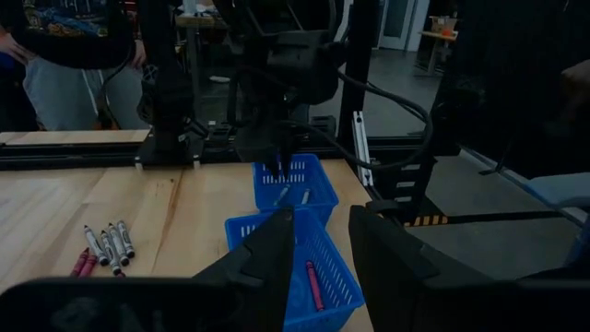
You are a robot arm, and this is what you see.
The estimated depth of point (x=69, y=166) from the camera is 56 cm.
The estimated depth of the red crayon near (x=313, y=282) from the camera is 35 cm.
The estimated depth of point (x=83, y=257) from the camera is 37 cm.
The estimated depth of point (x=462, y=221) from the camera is 194 cm.
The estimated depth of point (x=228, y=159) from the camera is 61 cm.
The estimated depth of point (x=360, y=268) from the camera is 9 cm.
